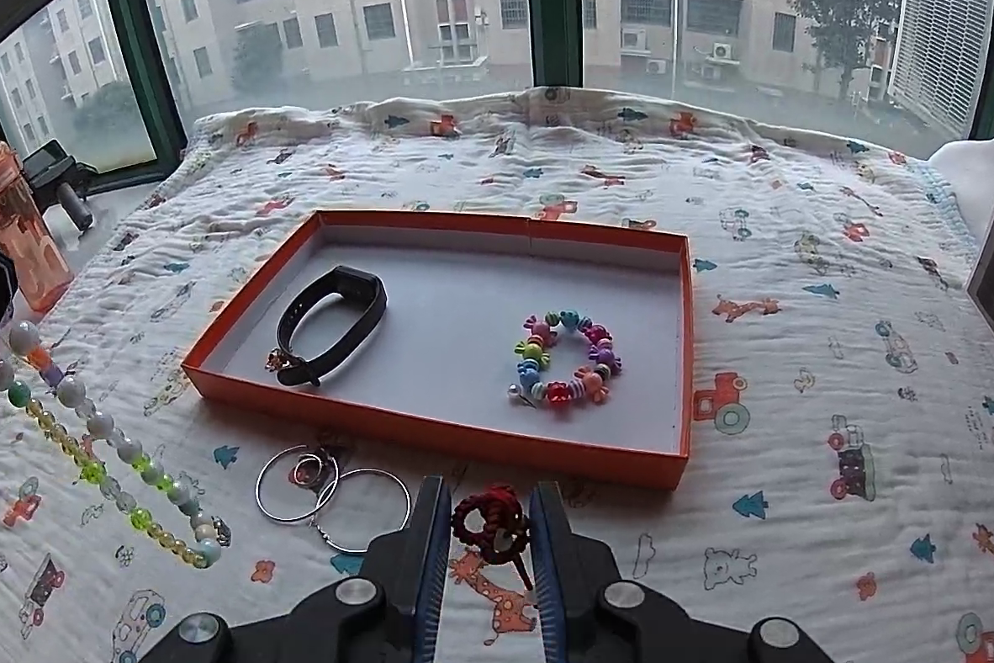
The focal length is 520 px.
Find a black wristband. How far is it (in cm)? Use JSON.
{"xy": [346, 283], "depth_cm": 35.3}
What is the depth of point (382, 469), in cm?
26.0
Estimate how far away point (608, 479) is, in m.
0.239
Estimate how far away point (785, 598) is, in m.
0.185
